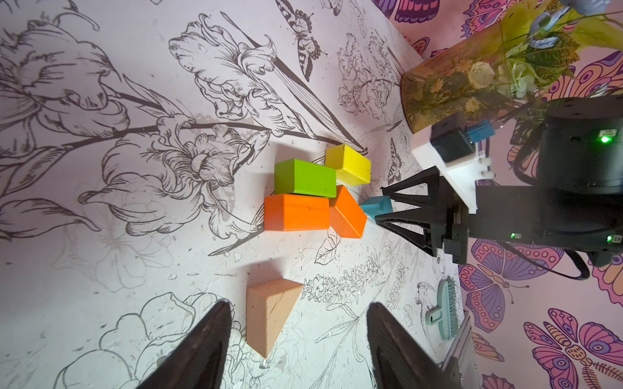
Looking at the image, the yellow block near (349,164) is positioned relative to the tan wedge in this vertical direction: up.
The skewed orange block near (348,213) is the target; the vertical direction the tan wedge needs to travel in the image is up.
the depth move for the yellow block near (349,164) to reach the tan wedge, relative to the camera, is closer
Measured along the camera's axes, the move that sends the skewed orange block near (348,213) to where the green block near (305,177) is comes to 0.048 m left, 0.035 m up and 0.040 m back.
